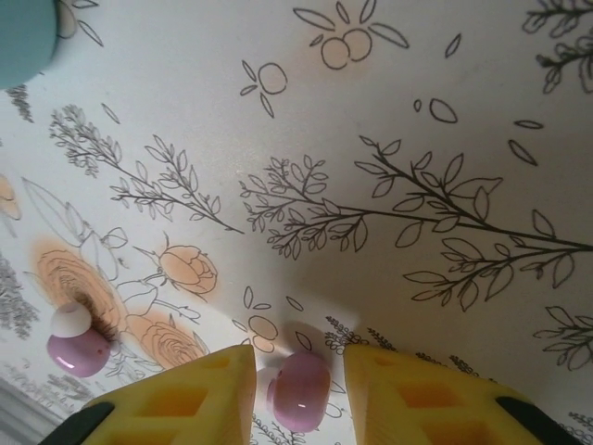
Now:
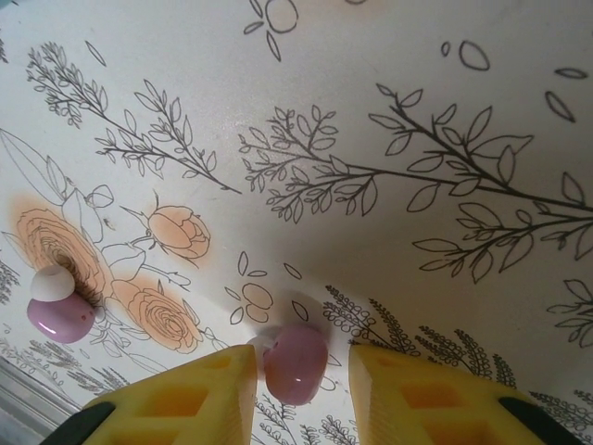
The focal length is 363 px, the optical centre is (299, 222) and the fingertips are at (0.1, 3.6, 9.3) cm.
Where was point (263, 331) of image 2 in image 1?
[269, 361]
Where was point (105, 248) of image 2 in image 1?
[119, 285]
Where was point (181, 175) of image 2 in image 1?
[188, 218]
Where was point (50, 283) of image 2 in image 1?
[68, 319]
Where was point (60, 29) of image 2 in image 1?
[80, 93]
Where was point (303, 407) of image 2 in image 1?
[311, 434]
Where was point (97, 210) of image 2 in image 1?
[112, 251]
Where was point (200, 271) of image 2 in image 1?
[209, 304]
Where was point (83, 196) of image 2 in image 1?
[99, 237]
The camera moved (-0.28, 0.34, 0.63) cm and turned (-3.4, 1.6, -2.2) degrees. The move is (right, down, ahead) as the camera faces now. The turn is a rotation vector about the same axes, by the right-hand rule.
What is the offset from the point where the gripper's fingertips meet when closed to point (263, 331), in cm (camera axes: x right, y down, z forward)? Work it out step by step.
In image 1: (269, 361)
Lens distortion: small
Corrected for the turn = (269, 361) rotated by (3.4, -1.6, 2.2) degrees = (255, 336)
Disparity in x = 255 - 263 = -8 px, too small to triangulate
Depth: about 10.0 cm
Right of the camera = (x - centre x) * depth / focal length = (263 - 299) * 10.0 / 363 = -1.0 cm
Down from the camera = (y - centre y) * depth / focal length = (331 - 222) * 10.0 / 363 = 3.0 cm
From the fingertips = (right, down, depth) - fingertips = (-1.0, 3.0, 10.0) - (0.1, 3.6, 9.3) = (-1.1, -0.6, 0.7) cm
Would the fingertips close on that exact spot? maybe
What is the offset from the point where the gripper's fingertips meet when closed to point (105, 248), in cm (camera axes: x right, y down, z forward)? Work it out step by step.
In image 1: (119, 285)
Lens distortion: small
Corrected for the turn = (119, 285) rotated by (3.4, -1.6, 2.2) degrees = (106, 257)
Disparity in y = 257 - 248 = 9 px, too small to triangulate
Depth: about 10.9 cm
Right of the camera = (x - centre x) * depth / focal length = (105 - 299) * 10.9 / 363 = -5.8 cm
Down from the camera = (y - centre y) * depth / focal length = (248 - 222) * 10.9 / 363 = 0.8 cm
From the fingertips = (right, down, depth) - fingertips = (-5.8, 0.8, 10.9) - (0.1, 3.6, 9.3) = (-5.9, -2.8, 1.6) cm
Would the fingertips close on that exact spot? no
